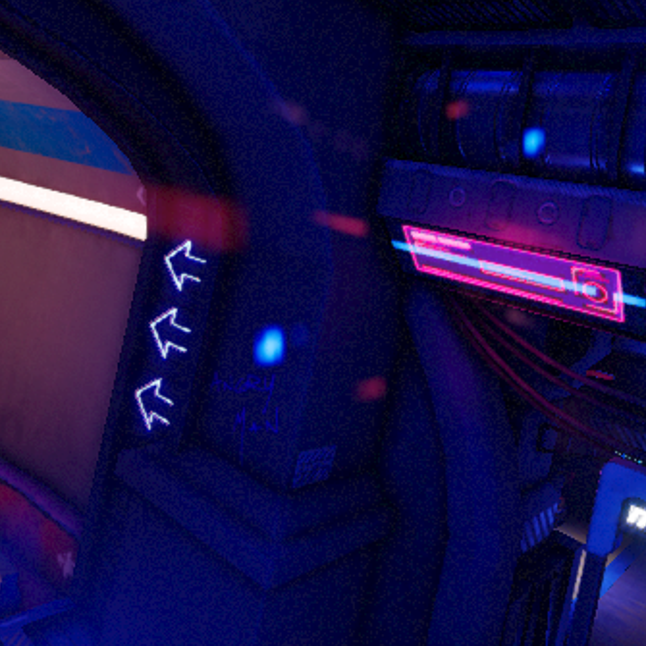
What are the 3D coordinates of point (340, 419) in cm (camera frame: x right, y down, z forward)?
(39, 165, 1155)

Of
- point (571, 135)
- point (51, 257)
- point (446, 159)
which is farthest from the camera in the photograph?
point (51, 257)

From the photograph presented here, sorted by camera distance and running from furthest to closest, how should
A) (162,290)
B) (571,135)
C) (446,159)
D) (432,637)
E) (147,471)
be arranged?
(162,290) → (147,471) → (432,637) → (446,159) → (571,135)

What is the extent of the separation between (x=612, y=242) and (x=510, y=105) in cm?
274

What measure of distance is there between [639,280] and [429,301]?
4.49m

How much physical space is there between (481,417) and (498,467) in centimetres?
90

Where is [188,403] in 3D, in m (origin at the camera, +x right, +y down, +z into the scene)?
(-2.40, 1.40, 12.40)

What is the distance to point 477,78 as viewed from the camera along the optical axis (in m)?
9.40

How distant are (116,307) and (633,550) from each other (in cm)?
1853

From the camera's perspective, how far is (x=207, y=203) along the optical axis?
1179 cm

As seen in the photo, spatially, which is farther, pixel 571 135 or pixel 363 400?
pixel 363 400

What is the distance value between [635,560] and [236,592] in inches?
617

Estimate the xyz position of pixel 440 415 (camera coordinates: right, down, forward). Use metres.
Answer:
(2.19, 1.63, 11.38)

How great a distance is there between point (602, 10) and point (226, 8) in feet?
15.9

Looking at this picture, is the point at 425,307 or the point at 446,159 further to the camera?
the point at 425,307

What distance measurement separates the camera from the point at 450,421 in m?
11.2

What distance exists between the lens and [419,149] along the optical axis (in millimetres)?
10496

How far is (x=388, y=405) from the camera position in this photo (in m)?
12.5

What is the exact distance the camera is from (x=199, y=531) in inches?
446

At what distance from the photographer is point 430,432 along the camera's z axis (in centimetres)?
1192

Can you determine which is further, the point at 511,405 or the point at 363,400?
the point at 511,405

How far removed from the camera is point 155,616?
41.2ft

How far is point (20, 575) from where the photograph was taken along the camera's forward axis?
52.2ft
